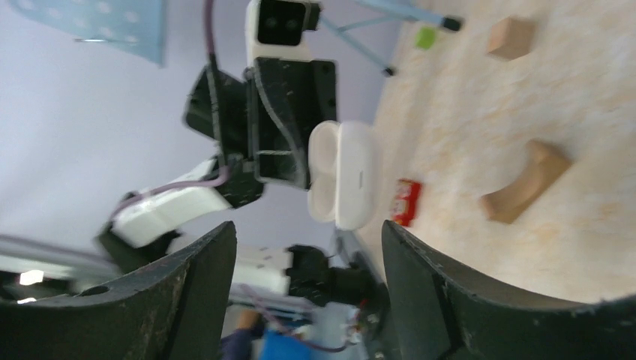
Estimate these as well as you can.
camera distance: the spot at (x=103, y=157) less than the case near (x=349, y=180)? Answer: no
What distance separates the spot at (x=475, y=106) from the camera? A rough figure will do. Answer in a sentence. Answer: The depth of the spot at (x=475, y=106) is 375 mm.
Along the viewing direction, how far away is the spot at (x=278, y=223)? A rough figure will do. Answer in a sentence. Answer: From the lens, the spot at (x=278, y=223) is about 855 mm away.
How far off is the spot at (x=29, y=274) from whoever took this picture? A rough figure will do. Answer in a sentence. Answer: The spot at (x=29, y=274) has a depth from the camera of 783 mm.
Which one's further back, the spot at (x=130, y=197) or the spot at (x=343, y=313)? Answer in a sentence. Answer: Comparing the spot at (x=130, y=197) with the spot at (x=343, y=313), the object at greater depth is the spot at (x=343, y=313).
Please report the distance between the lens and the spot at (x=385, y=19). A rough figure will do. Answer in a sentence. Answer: The spot at (x=385, y=19) lies at roughly 760 mm from the camera.
